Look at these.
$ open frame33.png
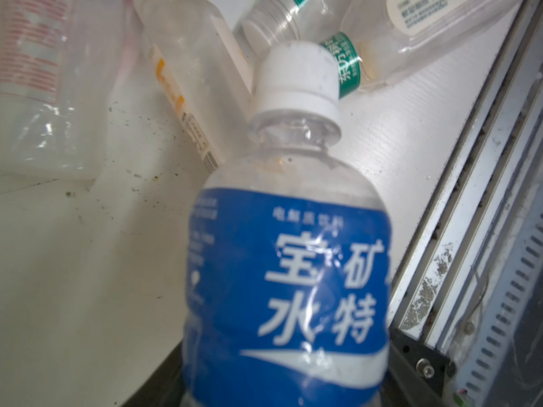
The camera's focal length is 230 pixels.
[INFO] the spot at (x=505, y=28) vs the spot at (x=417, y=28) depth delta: 6.7 centimeters.
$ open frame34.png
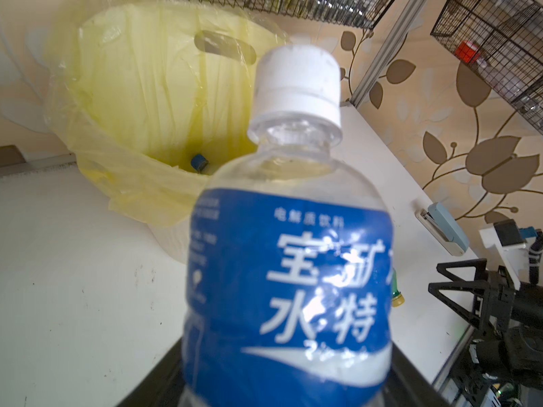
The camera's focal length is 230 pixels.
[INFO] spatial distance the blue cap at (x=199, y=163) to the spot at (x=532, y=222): 86.5 centimeters.
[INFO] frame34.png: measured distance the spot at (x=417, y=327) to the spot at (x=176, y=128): 62.8 centimeters.
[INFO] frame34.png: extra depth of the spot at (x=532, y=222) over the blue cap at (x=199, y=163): 8.1 centimeters.
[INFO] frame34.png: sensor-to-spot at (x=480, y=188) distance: 64.1 centimeters.
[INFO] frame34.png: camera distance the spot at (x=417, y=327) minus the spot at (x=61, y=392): 17.0 centimeters.
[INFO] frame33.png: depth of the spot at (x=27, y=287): 18.1 centimeters.
